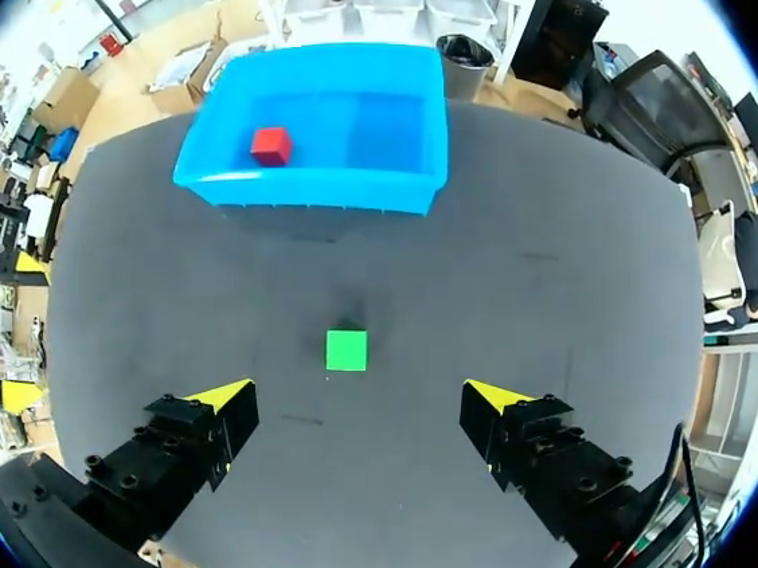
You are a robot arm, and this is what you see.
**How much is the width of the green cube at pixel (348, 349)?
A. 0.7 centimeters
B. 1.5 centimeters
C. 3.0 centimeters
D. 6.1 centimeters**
C

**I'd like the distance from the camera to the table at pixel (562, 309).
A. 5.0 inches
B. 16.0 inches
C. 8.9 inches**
C

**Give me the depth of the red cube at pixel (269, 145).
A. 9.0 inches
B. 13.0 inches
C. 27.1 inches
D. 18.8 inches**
A

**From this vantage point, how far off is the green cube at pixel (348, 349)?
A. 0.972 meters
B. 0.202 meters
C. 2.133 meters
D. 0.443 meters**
B

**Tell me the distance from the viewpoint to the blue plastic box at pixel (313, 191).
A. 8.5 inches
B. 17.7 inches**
A

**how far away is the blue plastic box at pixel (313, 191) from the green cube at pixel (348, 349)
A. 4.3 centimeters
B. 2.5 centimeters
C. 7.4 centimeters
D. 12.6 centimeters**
D

